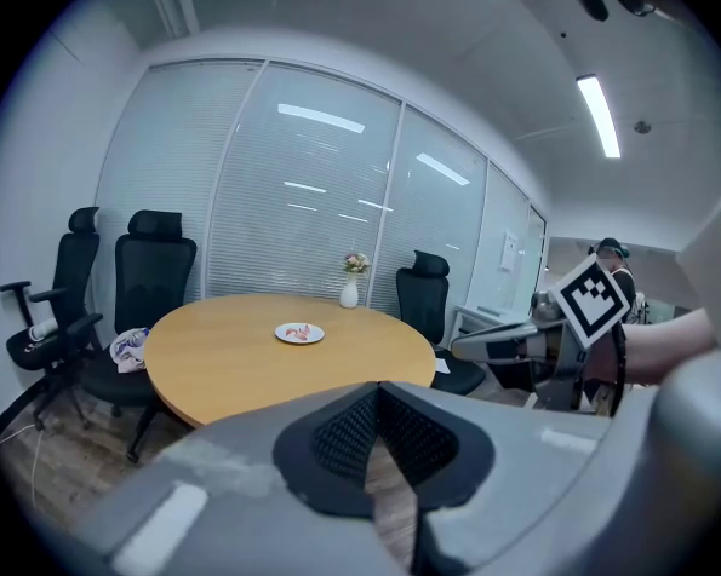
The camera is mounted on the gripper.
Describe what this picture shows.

A wide-angle view over a gripper shows a meeting room with a wooden table holding a dish and a vase of flowers, black office chairs around it, and glass partitions with blinds behind.

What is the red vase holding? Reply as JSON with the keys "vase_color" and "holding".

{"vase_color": "white, not red", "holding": "flowers"}

whether the surface at (x=479, y=143) is farther from the viewer than the plate located at (x=298, y=332)

Yes

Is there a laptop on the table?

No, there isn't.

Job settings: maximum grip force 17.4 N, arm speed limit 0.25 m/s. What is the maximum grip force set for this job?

17.4 N

